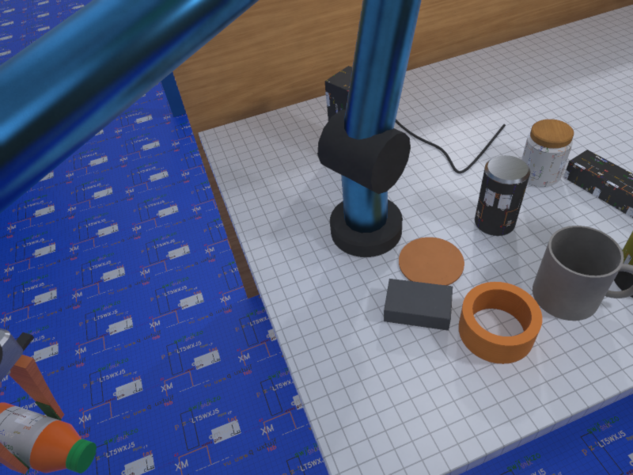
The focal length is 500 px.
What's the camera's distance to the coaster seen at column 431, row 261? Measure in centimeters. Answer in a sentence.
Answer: I'd estimate 80.3 cm.
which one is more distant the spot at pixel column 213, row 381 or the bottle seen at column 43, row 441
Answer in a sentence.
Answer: The spot at pixel column 213, row 381 is deeper.
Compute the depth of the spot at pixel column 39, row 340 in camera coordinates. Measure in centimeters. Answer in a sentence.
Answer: Its depth is about 158.0 cm.
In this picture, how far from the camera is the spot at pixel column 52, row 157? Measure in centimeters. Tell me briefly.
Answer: Estimated at 34.5 cm.
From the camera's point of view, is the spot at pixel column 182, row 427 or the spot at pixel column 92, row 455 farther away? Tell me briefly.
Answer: The spot at pixel column 182, row 427, I'd say.
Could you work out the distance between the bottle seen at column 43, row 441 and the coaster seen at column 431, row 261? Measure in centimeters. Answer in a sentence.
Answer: It's about 57.0 cm.
